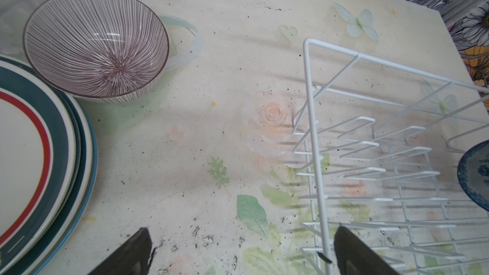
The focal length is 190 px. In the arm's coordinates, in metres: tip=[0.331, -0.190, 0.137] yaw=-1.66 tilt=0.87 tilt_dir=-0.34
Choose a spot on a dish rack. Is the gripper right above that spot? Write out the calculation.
Dish rack: pixel (449, 248)
Where the gripper would land: (210, 224)
Gap right in the image ≈ 0.373 m
Gap up in the image ≈ -0.041 m
Image right, in the arm's axes = (cos(yaw), sin(yaw)) = (cos(-1.66), sin(-1.66)) = (-0.089, -0.996)
Image up, in the arm's axes = (-sin(yaw), cos(yaw)) = (0.996, -0.089)
Move = gap right · image right + gap up · image up = 0.373 · (-0.089, -0.996) + (-0.041) · (0.996, -0.089) = (-0.074, -0.368) m
New position = tip + move = (0.331, -0.190) + (-0.074, -0.368) = (0.257, -0.558) m
Distance to move = √((-0.074)² + (-0.368)²) = 0.375 m
Lined up (within 0.02 m)? 0.375 ≥ 0.02, so no
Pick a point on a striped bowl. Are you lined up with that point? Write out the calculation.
Striped bowl: pixel (96, 42)
Where the gripper would land: (210, 224)
Gap right in the image ≈ -0.138 m
Gap up in the image ≈ 0.175 m
Image right, in the arm's axes = (cos(yaw), sin(yaw)) = (cos(-1.66), sin(-1.66)) = (-0.089, -0.996)
Image up, in the arm's axes = (-sin(yaw), cos(yaw)) = (0.996, -0.089)
Move = gap right · image right + gap up · image up = -0.138 · (-0.089, -0.996) + 0.175 · (0.996, -0.089) = (0.187, 0.122) m
New position = tip + move = (0.331, -0.190) + (0.187, 0.122) = (0.518, -0.068) m
Distance to move = √(0.187² + 0.122²) = 0.223 m
Lined up (within 0.02 m)? 0.223 ≥ 0.02, so no
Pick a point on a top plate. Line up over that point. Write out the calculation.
Top plate: pixel (29, 138)
Where the gripper would land: (210, 224)
Gap right in the image ≈ -0.162 m
Gap up in the image ≈ 0.069 m
Image right, in the arm's axes = (cos(yaw), sin(yaw)) = (cos(-1.66), sin(-1.66)) = (-0.089, -0.996)
Image up, in the arm's axes = (-sin(yaw), cos(yaw)) = (0.996, -0.089)
Move = gap right · image right + gap up · image up = -0.162 · (-0.089, -0.996) + 0.069 · (0.996, -0.089) = (0.083, 0.155) m
New position = tip + move = (0.331, -0.190) + (0.083, 0.155) = (0.414, -0.035) m
Distance to move = √(0.083² + 0.155²) = 0.176 m
Lined up before the move (within 0.02 m)? 0.176 ≥ 0.02, so no
